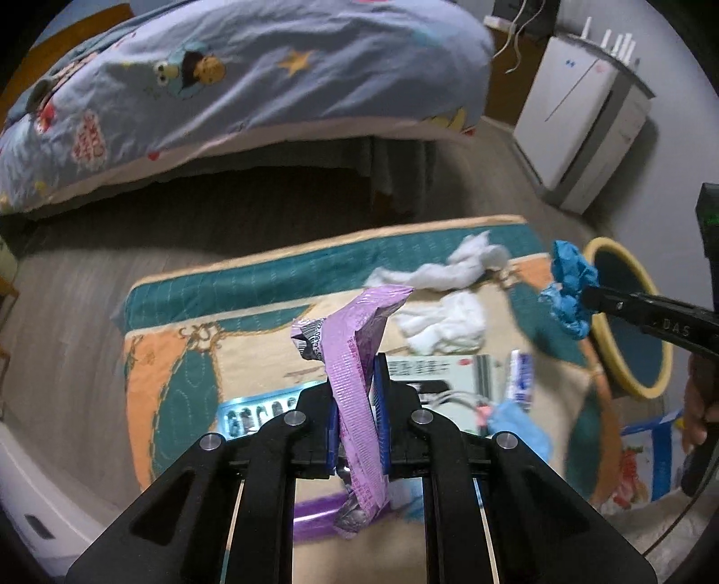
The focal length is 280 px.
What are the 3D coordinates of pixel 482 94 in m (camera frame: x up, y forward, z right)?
(0.282, 0.280, 0.171)

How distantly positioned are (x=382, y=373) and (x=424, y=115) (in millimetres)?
342

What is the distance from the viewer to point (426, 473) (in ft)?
0.200

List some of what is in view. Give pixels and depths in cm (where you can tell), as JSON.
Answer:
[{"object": "patterned mat", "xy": [180, 378], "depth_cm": 20.4}, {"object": "blue glove", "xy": [569, 280], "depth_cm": 16.8}, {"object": "purple tube", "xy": [315, 517], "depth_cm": 14.3}, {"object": "yellow-rimmed bin", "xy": [629, 323]}, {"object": "blue blister pack", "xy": [256, 409], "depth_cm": 19.6}, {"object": "white appliance", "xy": [580, 121]}]

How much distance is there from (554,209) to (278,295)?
940 mm

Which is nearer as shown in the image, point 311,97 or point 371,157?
point 311,97

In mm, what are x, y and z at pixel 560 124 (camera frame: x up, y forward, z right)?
(546, 571, 634)

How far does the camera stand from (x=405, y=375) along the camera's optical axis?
0.681 ft

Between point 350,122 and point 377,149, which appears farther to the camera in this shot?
point 377,149

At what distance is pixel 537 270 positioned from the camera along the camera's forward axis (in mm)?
288

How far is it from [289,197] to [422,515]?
666 mm

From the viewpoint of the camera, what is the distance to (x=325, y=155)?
43.6 centimetres

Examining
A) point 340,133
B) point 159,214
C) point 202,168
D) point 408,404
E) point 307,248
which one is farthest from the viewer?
point 159,214

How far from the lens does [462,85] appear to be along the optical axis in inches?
10.38

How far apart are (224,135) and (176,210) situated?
14.53 inches

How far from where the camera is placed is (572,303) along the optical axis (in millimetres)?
173

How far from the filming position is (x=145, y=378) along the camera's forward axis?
0.197 metres

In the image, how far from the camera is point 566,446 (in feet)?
0.630
